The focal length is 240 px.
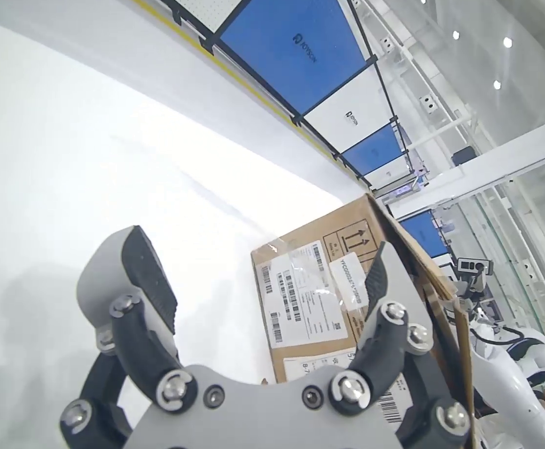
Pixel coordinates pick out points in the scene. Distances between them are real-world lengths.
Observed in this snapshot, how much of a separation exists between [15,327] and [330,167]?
3.91 m

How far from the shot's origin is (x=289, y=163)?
2.47 m

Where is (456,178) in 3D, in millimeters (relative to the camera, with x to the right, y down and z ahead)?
(4079, -1020, 5196)

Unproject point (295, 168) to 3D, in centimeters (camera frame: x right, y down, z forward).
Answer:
(24.3, -59.9, 253.3)

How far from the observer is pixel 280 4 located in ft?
6.15

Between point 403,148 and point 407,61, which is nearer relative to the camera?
point 403,148

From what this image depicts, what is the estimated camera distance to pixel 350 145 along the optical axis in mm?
3963

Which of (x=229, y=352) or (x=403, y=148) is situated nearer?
(x=229, y=352)

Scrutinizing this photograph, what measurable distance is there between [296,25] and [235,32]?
540 millimetres

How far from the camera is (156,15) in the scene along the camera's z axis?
156.9cm

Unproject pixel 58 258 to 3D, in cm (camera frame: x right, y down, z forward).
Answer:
(-14.8, 2.3, 15.0)

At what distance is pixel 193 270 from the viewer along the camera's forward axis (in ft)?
0.77

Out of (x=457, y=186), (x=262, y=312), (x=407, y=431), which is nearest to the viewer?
(x=407, y=431)

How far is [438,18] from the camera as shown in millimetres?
4916

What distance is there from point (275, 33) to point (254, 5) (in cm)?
30.8

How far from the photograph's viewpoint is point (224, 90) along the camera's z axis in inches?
76.62

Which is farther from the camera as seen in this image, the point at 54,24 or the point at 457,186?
the point at 457,186

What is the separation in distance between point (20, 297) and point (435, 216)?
24.624 ft

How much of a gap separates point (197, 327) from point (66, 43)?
4.670 ft

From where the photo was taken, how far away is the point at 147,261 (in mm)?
102

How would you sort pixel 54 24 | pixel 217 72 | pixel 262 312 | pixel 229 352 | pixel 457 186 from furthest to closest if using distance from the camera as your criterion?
pixel 457 186, pixel 217 72, pixel 54 24, pixel 262 312, pixel 229 352

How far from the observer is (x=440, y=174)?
547.3cm

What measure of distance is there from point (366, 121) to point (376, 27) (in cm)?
333.3
